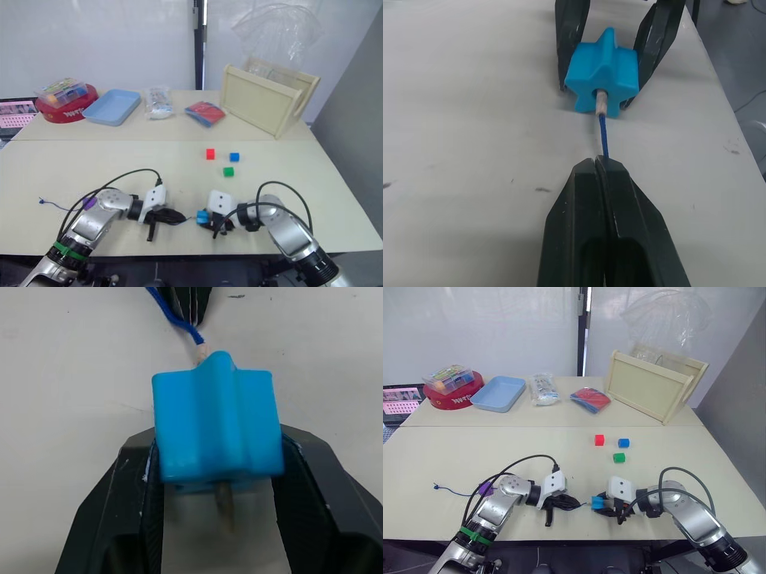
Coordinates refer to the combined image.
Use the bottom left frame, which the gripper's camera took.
From the small cyan star-shaped plastic bead at (216, 428) to the spot at (121, 342) it is 0.06 m.
Going straight from the spot at (179, 448) to the spot at (47, 521) covers 0.05 m.
The 3D distance between the spot at (235, 319) and the spot at (243, 444) comes to 0.07 m.
